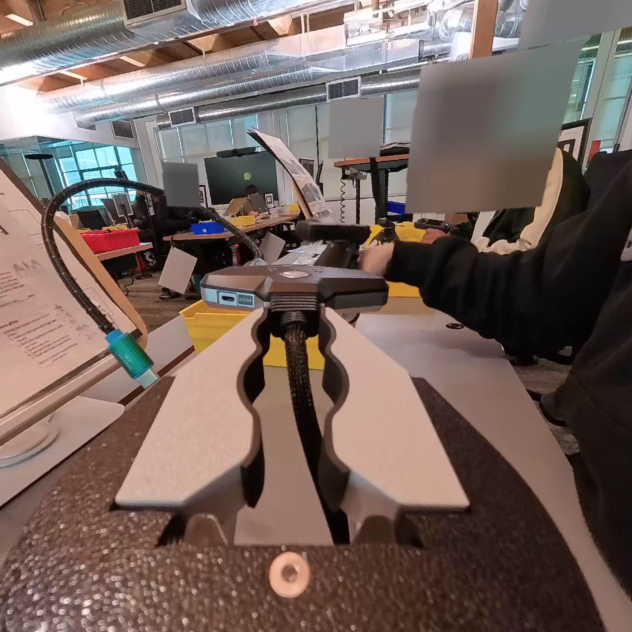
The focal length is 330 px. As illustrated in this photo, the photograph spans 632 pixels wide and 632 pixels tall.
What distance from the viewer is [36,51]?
3.71 meters

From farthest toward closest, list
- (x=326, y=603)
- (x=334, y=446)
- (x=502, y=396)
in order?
(x=502, y=396) > (x=334, y=446) > (x=326, y=603)

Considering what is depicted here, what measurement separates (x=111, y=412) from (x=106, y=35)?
4662mm

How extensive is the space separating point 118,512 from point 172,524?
0.01 metres

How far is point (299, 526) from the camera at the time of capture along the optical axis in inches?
11.36

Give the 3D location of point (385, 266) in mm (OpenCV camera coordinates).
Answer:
(109, -76, 557)

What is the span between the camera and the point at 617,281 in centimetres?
36.9

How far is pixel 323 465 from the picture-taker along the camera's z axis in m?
0.07

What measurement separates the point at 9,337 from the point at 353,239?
464 mm

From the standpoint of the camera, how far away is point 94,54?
3790 millimetres

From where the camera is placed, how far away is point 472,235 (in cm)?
134.6

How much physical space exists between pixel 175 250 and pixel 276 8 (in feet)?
7.91

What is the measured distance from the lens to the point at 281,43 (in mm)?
5132

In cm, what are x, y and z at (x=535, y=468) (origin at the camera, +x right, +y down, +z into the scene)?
(22.8, 16.1, 34.9)

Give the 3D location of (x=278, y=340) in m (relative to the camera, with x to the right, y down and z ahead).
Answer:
(-0.066, 0.044, 0.561)

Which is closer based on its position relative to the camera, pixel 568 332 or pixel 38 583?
pixel 38 583

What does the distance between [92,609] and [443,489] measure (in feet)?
0.20

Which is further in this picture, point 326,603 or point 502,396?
point 502,396

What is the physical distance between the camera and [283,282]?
0.531 feet

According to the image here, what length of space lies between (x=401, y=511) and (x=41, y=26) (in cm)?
550.2

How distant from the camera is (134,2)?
3.25 m

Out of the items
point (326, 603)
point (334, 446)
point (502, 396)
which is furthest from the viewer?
point (502, 396)
